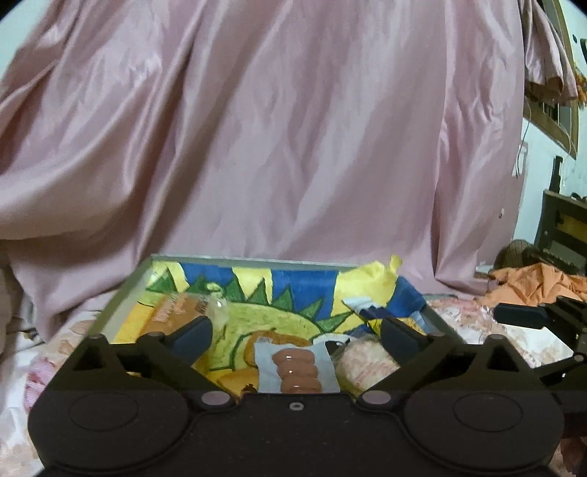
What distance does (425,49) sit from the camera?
0.36 meters

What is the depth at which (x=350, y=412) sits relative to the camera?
5.5 centimetres

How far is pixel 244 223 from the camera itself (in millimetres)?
452

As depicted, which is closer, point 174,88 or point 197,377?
point 197,377

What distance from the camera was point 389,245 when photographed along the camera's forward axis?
561 mm

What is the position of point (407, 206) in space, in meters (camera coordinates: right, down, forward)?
(0.229, -0.096, 0.529)

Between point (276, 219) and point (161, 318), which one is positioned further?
point (276, 219)

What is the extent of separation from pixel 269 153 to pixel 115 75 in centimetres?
28.4

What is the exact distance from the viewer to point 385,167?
0.46m

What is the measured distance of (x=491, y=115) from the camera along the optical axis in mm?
442

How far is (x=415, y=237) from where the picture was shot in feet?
1.92

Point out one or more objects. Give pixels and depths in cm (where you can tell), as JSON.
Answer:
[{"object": "orange-brown pack", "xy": [172, 312], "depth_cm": 19.7}, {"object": "orange garment", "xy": [532, 286]}, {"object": "shallow box", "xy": [125, 294], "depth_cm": 26.2}, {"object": "big pink cloth", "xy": [294, 128], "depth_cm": 42.3}, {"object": "pale round pack", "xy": [367, 361], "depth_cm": 21.9}]

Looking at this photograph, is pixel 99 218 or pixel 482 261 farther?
pixel 482 261

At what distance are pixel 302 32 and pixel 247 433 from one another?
54.6cm

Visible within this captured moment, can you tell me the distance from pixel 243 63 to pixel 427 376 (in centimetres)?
48.9

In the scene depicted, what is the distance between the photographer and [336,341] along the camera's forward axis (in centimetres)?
27.1

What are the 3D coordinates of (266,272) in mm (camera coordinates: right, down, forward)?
(-41, 27, 379)

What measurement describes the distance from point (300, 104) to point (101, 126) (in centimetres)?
31.1
